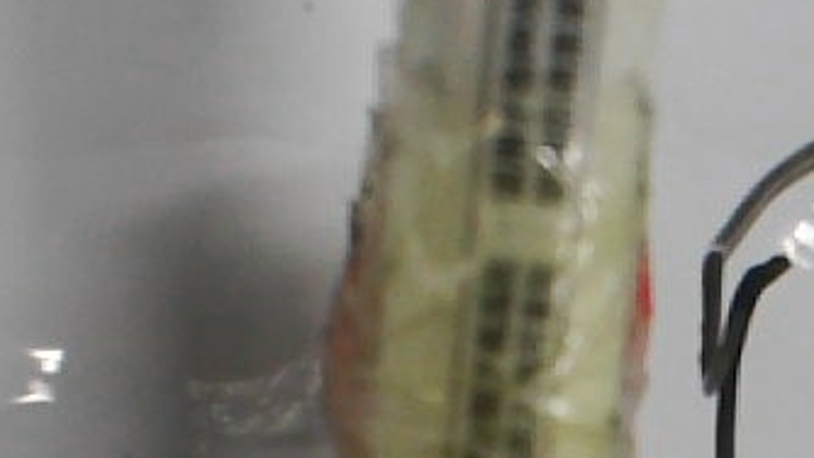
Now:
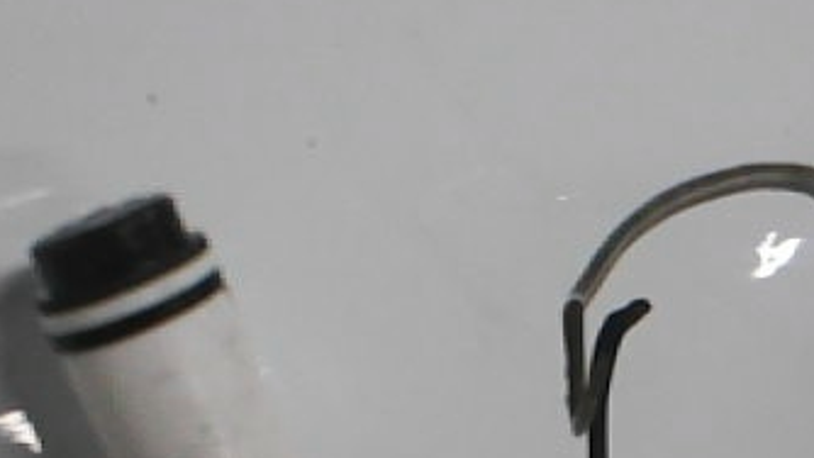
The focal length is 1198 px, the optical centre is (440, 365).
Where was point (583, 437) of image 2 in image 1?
[713, 397]
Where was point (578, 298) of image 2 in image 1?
[719, 250]
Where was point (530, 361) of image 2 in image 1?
[666, 315]
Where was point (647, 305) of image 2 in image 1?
[786, 263]
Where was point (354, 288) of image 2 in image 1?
hidden
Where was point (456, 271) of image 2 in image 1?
hidden
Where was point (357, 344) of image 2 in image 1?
hidden
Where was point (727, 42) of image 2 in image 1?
out of view
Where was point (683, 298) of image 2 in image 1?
out of view
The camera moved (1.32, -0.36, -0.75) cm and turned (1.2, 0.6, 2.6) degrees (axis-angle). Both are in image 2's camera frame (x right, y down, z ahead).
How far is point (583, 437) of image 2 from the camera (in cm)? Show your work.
Same point in image 1: (713, 397)
Lens distortion: small
Without the rotation = (713, 397) rotated by (-1.2, -0.6, -2.6) degrees = (702, 410)
Parallax in x = 702 − 583 = 119 px
Pixels from centre = 702 − 440 = 262 px
Depth = (focal length × move right − pixels from centre × move ahead) / parallax = (1198 × 1.32 − 262 × (-0.75)) / 119 = (1581.36 − (-196.5)) / 119 = 1777.86 / 119 = 14.9 cm
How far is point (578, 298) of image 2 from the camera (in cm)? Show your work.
Same point in image 1: (719, 250)
Lens distortion: small
Without the rotation = (719, 250) rotated by (-1.2, -0.6, -2.6) degrees = (700, 263)
Parallax in x = 700 − 578 = 122 px
Pixels from centre = 700 − 440 = 260 px
Depth = (focal length × move right − pixels from centre × move ahead) / parallax = (1198 × 1.32 − 260 × (-0.75)) / 122 = (1581.36 − (-195)) / 122 = 1776.36 / 122 = 14.6 cm
